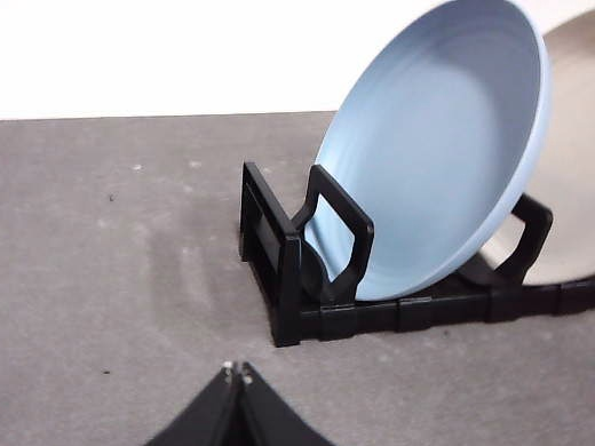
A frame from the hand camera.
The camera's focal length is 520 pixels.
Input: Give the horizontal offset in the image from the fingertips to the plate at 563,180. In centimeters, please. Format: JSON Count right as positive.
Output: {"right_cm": 23.0}
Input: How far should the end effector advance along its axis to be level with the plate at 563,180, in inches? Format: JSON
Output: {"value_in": 10.0}
